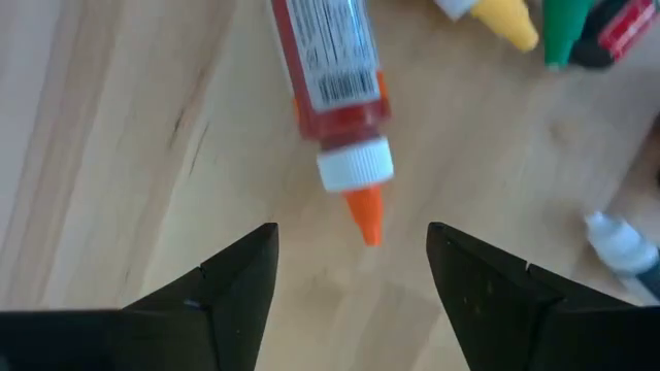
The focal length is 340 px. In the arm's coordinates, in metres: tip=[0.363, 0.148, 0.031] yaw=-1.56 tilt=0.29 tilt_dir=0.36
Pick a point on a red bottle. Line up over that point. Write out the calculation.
Red bottle: at (335, 76)
Where the gripper would land: (361, 224)
Error right in the image ≈ -0.008 m
Error up in the image ≈ 0.053 m
Image right, in the arm's axes = (cos(yaw), sin(yaw)) = (cos(-1.56), sin(-1.56)) = (0.011, -1.000)
Image up, in the arm's axes = (-sin(yaw), cos(yaw)) = (1.000, 0.011)
Move = error right * image right + error up * image up = -0.008 * (0.011, -1.000) + 0.053 * (1.000, 0.011) = (0.053, 0.009) m
Goal = tip + move = (0.363, 0.148) + (0.053, 0.009) = (0.416, 0.157) m
Distance to move = sqrt(0.053^2 + 0.009^2) = 0.054 m
Lined up already (within 0.02 m)? 0.054 >= 0.02, so no
